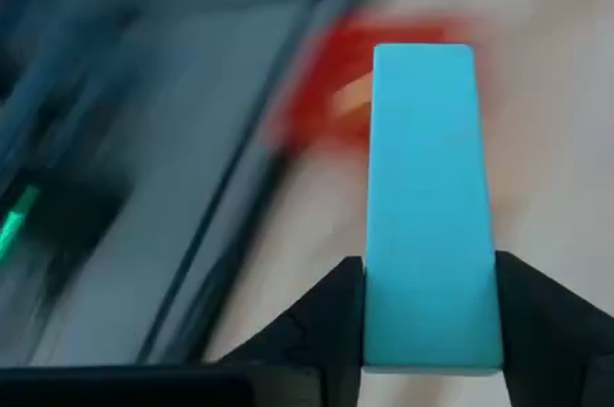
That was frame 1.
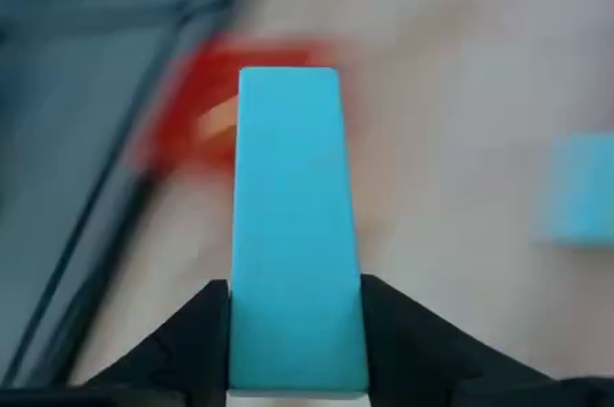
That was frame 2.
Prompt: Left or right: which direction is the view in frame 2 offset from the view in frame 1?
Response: right

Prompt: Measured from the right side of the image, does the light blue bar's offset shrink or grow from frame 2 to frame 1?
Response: shrink

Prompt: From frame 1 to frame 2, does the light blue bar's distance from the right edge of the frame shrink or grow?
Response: grow

